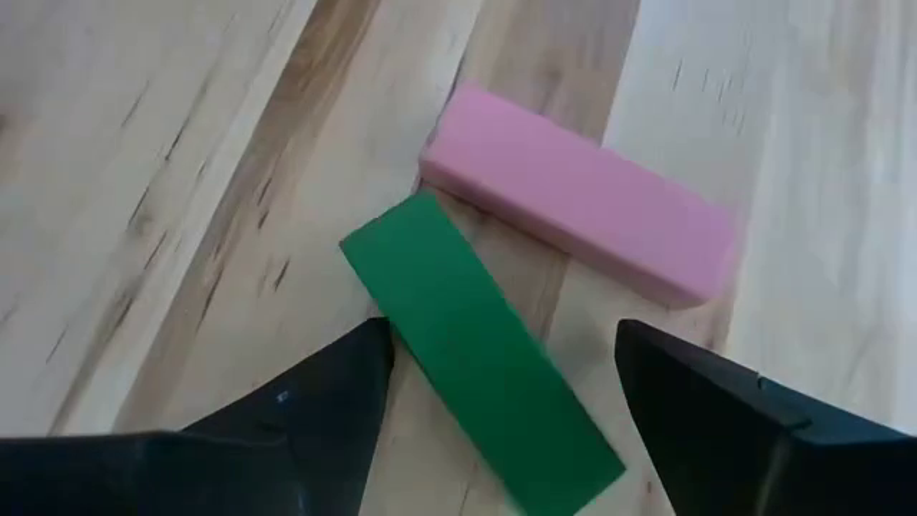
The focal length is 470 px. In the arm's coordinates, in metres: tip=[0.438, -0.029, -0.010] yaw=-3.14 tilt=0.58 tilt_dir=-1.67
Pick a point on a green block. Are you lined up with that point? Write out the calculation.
Green block: pixel (480, 351)
Going straight down, the gripper lands at: (511, 338)
Offset right in the image ~ -0.010 m
Offset up in the image ~ -0.004 m
Image right, in the arm's axes = (cos(yaw), sin(yaw)) = (cos(-3.14), sin(-3.14)) = (-1.000, -0.002)
Image up, in the arm's axes = (-sin(yaw), cos(yaw)) = (0.002, -1.000)
Move = offset right * image right + offset up * image up = -0.010 * (-1.000, -0.002) + (-0.004) * (0.002, -1.000) = (0.010, 0.004) m
Target = tip + move = (0.438, -0.029) + (0.010, 0.004) = (0.448, -0.025) m
Distance to move = sqrt(0.010**2 + 0.004**2) = 0.011 m
Lined up (within 0.02 m)? 0.011 < 0.02, so yes
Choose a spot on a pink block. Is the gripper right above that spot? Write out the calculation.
Pink block: pixel (581, 208)
Going straight down, the gripper lands at: (511, 338)
Offset right in the image ~ 0.010 m
Offset up in the image ~ 0.025 m
Image right, in the arm's axes = (cos(yaw), sin(yaw)) = (cos(-3.14), sin(-3.14)) = (-1.000, -0.002)
Image up, in the arm's axes = (-sin(yaw), cos(yaw)) = (0.002, -1.000)
Move = offset right * image right + offset up * image up = 0.010 * (-1.000, -0.002) + 0.025 * (0.002, -1.000) = (-0.010, -0.025) m
Target = tip + move = (0.438, -0.029) + (-0.010, -0.025) = (0.428, -0.054) m
Distance to move = sqrt((-0.010)**2 + (-0.025)**2) = 0.027 m
Lined up (within 0.02 m)? 0.027 >= 0.02, so no
